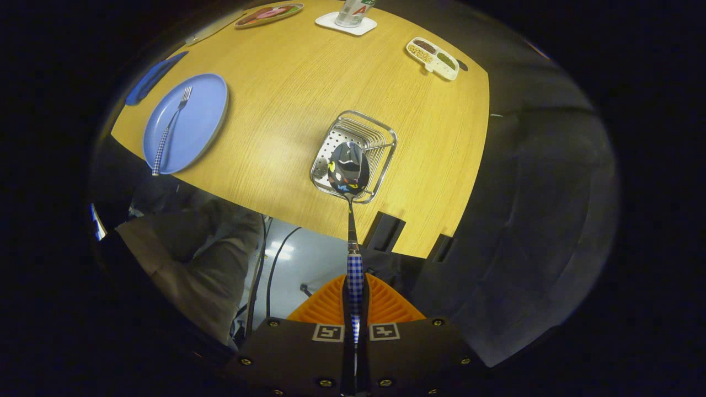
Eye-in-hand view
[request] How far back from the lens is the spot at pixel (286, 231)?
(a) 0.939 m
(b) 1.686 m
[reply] a
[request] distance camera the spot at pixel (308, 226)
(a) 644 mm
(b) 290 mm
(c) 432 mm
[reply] b
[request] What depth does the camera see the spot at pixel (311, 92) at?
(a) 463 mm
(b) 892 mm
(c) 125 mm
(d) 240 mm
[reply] d
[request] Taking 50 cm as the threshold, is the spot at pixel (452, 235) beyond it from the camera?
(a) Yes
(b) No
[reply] b
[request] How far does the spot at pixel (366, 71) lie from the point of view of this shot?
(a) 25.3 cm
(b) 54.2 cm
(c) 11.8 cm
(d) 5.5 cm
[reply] a
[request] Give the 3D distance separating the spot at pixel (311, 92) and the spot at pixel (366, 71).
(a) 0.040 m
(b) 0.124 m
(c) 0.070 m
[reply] b
